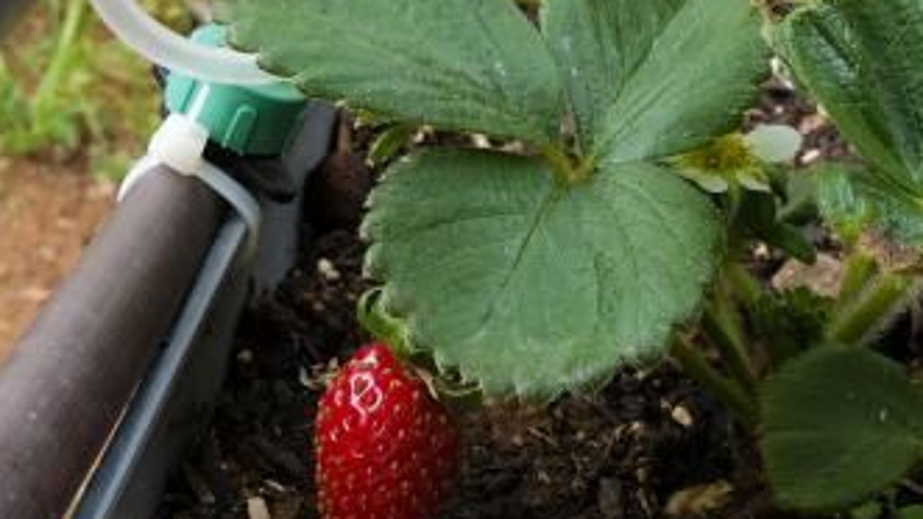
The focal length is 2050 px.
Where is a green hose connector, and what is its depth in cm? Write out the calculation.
Location: (235, 107)
Edge pixels: (168, 76), (291, 135)
Apparent span = √((291 − 168)² + (135 − 76)²) = 136 px
True span ≈ 2.7 cm
Distance from the camera = focal length × true span ÷ apparent span = 2050 × 2.7 ÷ 136 = 40.7 cm
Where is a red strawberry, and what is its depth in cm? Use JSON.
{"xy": [380, 459], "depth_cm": 38.8}
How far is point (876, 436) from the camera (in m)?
0.38
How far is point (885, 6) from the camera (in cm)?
36.5
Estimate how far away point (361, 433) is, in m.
0.39
